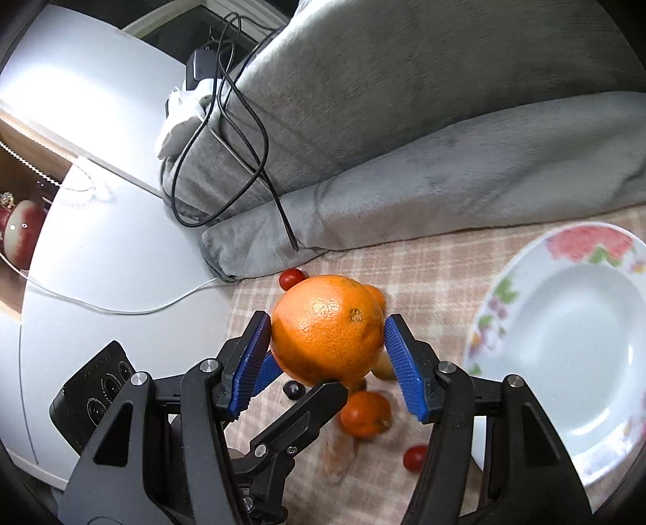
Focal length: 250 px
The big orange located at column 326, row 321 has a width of 0.054 metres.
